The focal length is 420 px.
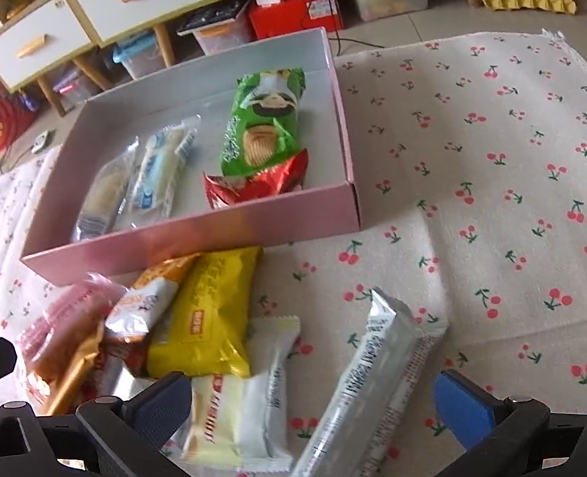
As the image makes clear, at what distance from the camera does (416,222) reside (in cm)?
25.2

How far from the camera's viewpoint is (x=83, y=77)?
3.743ft

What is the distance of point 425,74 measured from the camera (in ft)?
1.096

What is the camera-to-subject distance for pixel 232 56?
0.357m

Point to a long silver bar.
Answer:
(369, 382)

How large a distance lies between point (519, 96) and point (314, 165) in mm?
177

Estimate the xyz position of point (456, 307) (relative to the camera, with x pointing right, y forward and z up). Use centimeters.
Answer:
(8.8, 21.5, -3.6)

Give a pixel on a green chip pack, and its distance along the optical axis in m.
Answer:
(265, 123), 0.279 m

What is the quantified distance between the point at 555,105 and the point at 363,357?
0.820 feet

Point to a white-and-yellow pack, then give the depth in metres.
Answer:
[245, 410], 0.199 metres

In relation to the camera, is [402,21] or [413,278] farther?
[402,21]

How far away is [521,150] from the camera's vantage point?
263 millimetres

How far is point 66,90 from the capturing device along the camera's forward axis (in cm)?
116.0

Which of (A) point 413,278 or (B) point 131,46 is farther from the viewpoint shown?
(B) point 131,46

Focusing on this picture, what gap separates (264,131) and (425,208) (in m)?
0.118

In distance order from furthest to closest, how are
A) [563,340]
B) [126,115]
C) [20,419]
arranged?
[126,115] → [563,340] → [20,419]

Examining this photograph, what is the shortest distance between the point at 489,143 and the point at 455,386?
0.221 metres

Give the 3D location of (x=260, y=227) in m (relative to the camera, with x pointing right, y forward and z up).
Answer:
(-0.020, 0.254, 0.007)

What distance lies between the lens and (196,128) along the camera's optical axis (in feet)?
1.156

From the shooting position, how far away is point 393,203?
266mm

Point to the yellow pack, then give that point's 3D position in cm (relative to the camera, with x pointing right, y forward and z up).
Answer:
(209, 315), at (-4.5, 22.0, -4.0)

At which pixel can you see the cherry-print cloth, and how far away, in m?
(538, 179), 0.245 m
